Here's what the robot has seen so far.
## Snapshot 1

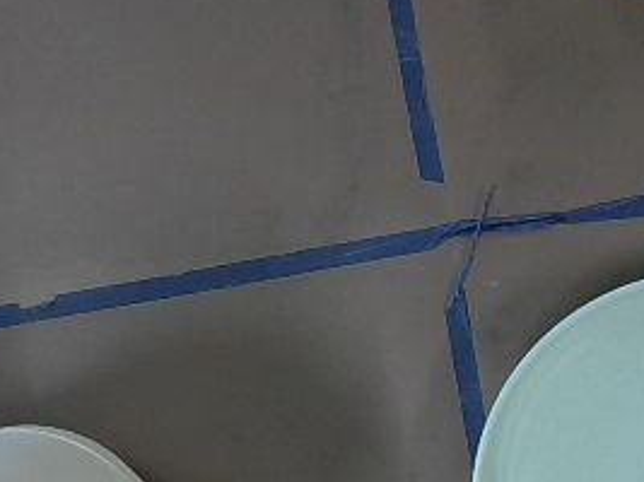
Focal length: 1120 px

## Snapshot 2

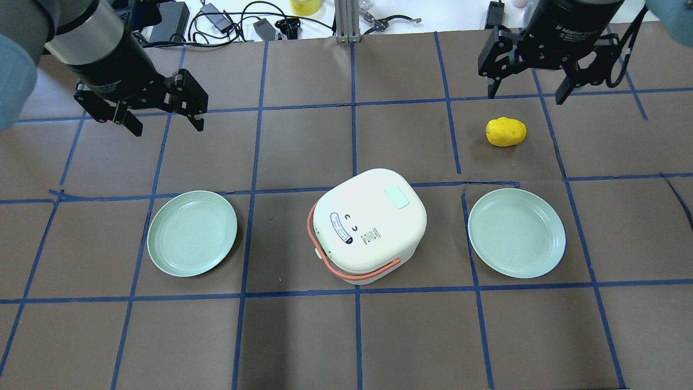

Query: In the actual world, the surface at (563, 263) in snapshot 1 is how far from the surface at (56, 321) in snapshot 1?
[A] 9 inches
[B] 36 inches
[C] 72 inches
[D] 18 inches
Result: [A] 9 inches
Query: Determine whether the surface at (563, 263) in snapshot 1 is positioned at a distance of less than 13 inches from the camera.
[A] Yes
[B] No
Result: [B] No
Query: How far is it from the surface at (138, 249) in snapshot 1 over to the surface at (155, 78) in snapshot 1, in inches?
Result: 3 inches
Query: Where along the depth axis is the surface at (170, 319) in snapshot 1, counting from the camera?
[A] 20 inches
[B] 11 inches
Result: [A] 20 inches
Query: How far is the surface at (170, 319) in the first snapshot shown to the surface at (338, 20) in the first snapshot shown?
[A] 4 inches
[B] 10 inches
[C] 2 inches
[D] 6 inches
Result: [D] 6 inches
